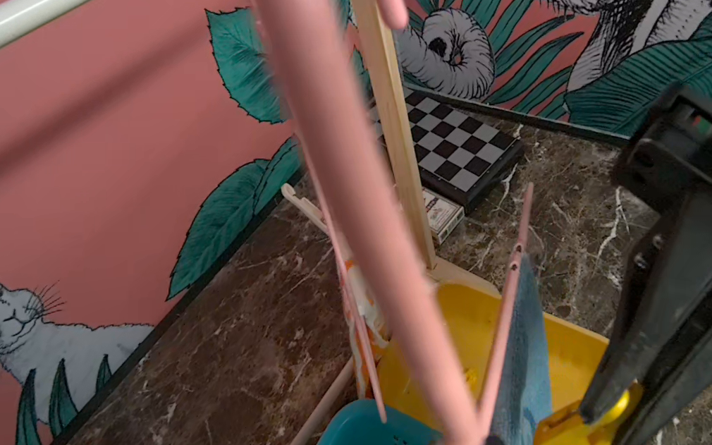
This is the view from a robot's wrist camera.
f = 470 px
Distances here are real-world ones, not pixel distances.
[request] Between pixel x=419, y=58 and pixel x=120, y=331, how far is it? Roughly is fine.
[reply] around 65 centimetres
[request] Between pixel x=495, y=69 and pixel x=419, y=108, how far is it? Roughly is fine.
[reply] around 16 centimetres
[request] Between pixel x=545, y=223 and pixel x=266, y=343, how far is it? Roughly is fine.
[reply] around 39 centimetres
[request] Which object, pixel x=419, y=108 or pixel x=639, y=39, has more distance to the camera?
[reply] pixel x=419, y=108
